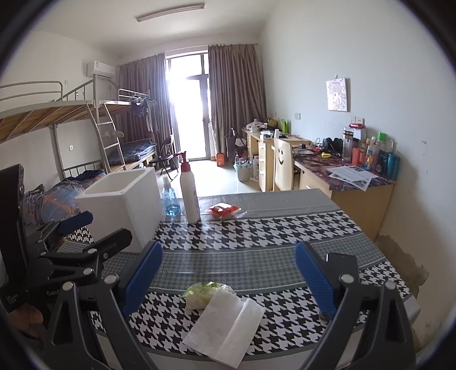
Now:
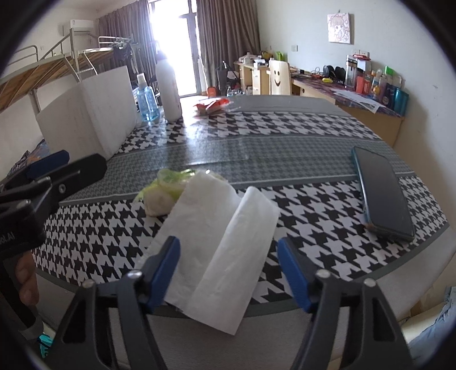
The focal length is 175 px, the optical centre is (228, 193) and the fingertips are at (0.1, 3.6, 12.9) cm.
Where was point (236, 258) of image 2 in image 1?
[239, 335]
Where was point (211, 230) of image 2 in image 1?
[226, 320]
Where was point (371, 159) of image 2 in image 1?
[340, 261]
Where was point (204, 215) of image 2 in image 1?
[223, 312]
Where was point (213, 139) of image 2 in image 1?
[225, 250]
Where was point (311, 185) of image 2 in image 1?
[288, 291]
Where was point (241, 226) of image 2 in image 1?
[242, 320]
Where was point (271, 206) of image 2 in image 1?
[260, 308]
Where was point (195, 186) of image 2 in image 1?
[217, 297]
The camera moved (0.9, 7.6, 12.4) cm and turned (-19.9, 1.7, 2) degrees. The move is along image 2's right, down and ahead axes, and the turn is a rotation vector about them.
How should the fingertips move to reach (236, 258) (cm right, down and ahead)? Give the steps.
Same point in image 1: (239, 335)
Lens distortion: too large to triangulate
Depth by eye ≈ 10.9 cm
Right of the camera ≈ 0.6 cm
Down from the camera ≈ 4.2 cm
From the fingertips = (right, down, depth) - fingertips = (0.6, 4.2, 10.9) - (0.1, 3.6, 12.9) = (0.5, 0.6, -2.0) cm
Between the fingers? yes
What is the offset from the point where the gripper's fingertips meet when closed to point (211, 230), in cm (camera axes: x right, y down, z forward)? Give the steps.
Same point in image 1: (226, 320)
Lens distortion: too large to triangulate
Depth by eye ≈ 13.2 cm
Right of the camera = (x - centre x) × depth / focal length = (211 - 228) × 13.2 / 175 = -1.3 cm
Down from the camera = (y - centre y) × depth / focal length = (230 - 193) × 13.2 / 175 = 2.8 cm
From the fingertips = (right, down, depth) - fingertips = (-1.3, 2.8, 13.2) - (0.1, 3.6, 12.9) = (-1.4, -0.8, 0.3) cm
Between the fingers? yes
